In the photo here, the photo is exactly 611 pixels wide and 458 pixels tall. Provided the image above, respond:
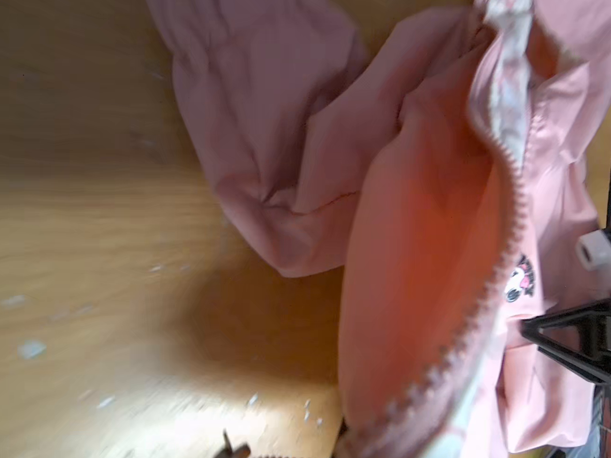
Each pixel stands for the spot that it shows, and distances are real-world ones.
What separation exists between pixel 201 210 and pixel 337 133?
86 millimetres

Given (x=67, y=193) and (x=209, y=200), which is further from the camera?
(x=209, y=200)

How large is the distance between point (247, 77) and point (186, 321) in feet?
0.423

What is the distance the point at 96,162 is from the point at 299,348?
14.6 cm

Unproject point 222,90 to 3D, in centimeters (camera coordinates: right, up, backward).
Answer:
(-4.1, 6.8, -18.4)

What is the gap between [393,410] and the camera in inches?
2.82

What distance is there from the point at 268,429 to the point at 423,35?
0.873ft

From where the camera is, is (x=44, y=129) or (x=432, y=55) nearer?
(x=44, y=129)

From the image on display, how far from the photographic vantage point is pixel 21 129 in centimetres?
15.6

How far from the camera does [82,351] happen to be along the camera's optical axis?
0.168 m

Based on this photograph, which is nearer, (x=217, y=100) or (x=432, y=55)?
(x=217, y=100)

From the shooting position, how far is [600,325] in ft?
0.751

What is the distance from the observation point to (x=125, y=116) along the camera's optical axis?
0.555 ft

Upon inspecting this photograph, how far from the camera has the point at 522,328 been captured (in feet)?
0.885

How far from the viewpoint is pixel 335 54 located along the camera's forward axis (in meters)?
0.204

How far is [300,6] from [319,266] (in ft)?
0.484

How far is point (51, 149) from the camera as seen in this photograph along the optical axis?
0.159 m

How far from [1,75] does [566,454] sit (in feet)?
2.515

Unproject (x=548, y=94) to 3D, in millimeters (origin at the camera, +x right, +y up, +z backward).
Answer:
(207, 108, -239)

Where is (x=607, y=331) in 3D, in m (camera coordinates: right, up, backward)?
(0.256, -0.082, -0.222)

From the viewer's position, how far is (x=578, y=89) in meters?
0.241
